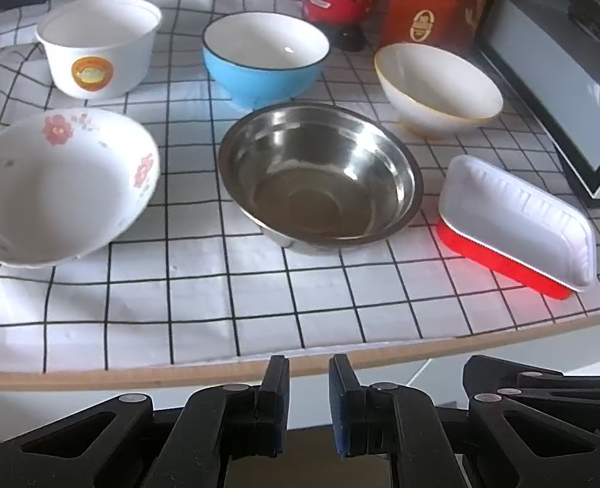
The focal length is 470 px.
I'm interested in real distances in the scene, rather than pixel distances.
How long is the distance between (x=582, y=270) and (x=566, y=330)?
6.5 cm

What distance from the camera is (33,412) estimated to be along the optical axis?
0.304m

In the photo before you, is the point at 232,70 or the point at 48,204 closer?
the point at 48,204

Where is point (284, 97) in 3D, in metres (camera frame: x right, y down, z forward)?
(-0.016, -0.155, 0.477)

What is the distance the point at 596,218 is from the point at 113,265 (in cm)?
53.0

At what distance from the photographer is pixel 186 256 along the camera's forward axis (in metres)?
0.371

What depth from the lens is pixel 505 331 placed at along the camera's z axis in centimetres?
37.3

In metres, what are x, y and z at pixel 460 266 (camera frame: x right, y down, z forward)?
(0.146, 0.020, 0.408)

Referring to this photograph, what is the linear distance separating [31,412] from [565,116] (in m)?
0.659

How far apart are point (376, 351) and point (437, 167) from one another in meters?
0.239

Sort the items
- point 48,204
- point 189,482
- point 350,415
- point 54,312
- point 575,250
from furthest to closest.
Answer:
point 575,250, point 48,204, point 54,312, point 350,415, point 189,482

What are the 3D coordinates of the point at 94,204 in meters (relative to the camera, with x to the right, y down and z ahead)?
(-0.181, -0.035, 0.384)

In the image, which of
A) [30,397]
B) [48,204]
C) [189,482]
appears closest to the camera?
[189,482]

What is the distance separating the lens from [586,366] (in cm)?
47.2

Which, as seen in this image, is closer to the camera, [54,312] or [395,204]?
[54,312]

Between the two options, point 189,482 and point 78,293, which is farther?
point 78,293

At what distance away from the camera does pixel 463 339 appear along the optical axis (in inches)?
14.29

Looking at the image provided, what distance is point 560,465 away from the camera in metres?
0.061

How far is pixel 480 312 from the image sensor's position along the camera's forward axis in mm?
381

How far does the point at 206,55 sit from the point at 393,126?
0.741ft

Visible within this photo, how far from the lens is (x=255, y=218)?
34.7cm

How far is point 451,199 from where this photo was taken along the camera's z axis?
1.475 feet
